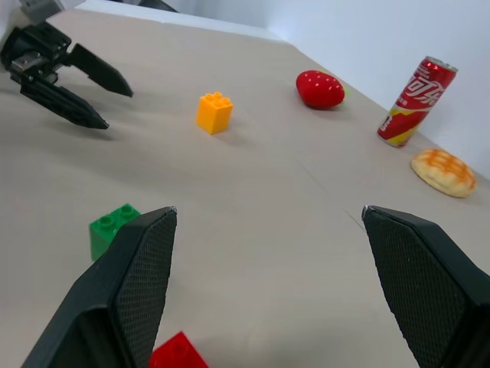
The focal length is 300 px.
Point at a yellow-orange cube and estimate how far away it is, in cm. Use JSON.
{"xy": [215, 109], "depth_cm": 35.6}
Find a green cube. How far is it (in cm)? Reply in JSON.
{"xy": [104, 228], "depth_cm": 18.6}
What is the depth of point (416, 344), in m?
0.07
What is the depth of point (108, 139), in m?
0.31
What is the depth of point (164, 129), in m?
0.35
